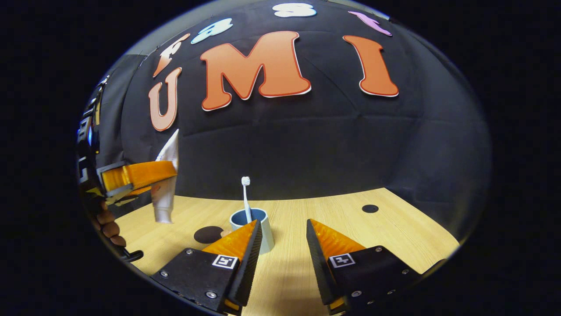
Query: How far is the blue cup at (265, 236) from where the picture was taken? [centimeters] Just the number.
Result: 23.7
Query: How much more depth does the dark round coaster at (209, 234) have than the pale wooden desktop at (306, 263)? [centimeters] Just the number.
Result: 11.0
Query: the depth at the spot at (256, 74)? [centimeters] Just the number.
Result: 32.8
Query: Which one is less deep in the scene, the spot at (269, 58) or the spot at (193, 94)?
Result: spot at (269, 58)
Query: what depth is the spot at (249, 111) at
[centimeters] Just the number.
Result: 38.6
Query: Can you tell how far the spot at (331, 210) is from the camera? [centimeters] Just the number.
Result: 39.0
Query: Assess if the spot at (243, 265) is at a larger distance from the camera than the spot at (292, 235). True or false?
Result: false
